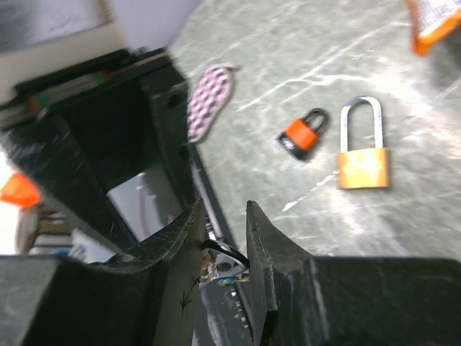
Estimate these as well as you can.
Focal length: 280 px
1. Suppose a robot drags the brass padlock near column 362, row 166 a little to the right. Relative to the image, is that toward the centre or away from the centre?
away from the centre
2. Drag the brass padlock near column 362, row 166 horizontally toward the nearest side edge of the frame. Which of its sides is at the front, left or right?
right
